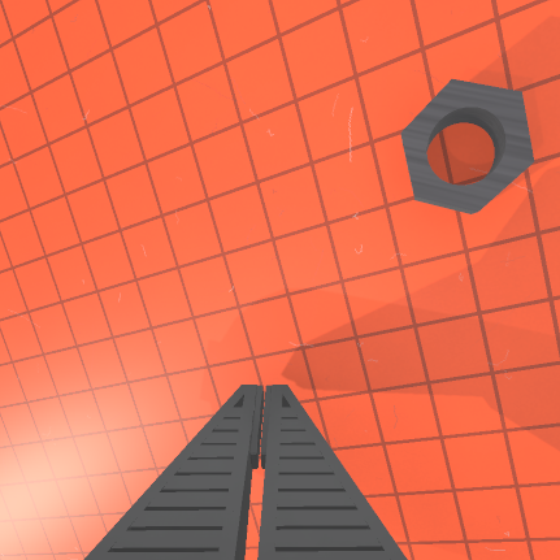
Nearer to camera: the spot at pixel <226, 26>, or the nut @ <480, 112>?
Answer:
The nut @ <480, 112>
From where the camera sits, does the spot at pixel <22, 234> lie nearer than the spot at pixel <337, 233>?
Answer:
No
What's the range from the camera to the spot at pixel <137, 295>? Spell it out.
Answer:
Six inches
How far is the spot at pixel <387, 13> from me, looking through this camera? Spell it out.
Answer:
Four inches
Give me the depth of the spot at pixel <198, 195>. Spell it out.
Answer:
Five inches
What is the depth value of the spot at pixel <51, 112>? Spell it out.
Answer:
Six inches
